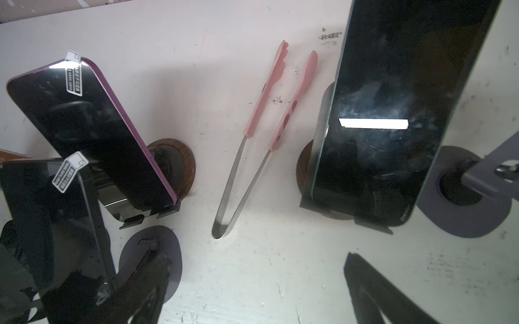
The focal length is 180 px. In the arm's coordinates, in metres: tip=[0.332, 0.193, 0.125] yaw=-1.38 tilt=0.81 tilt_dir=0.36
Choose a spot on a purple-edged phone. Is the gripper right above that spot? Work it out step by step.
Purple-edged phone: pixel (65, 98)
Going straight down, the gripper lands at: (275, 243)
Offset right in the picture ≈ -0.151 m
Offset up in the picture ≈ 0.109 m
Picture right, in the arm's axes = (cos(yaw), sin(yaw)) = (cos(-1.38), sin(-1.38)) = (0.190, -0.982)
Picture up, in the arm's axes = (-sin(yaw), cos(yaw)) = (0.982, 0.190)
Move = offset right × picture right + offset up × picture up = -0.151 × (0.190, -0.982) + 0.109 × (0.982, 0.190) = (0.078, 0.169) m
Target = tip + move = (0.332, 0.193) + (0.078, 0.169) = (0.410, 0.362) m
Distance to move = √(0.078² + 0.169²) = 0.186 m
Lined up (within 0.02 m)? 0.186 ≥ 0.02, so no
